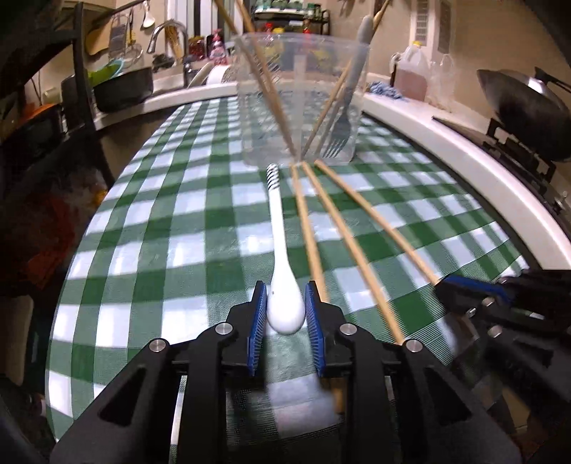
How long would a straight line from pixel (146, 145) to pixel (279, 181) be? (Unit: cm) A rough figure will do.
Approx. 29 cm.
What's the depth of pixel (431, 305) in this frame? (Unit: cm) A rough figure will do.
Approx. 12 cm.
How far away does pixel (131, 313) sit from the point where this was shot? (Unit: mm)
Approx. 112 mm.
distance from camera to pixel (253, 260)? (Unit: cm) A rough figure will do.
Approx. 15 cm.
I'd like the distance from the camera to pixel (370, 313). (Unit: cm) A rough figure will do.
Approx. 12 cm.
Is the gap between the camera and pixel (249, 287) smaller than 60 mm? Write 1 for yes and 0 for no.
0
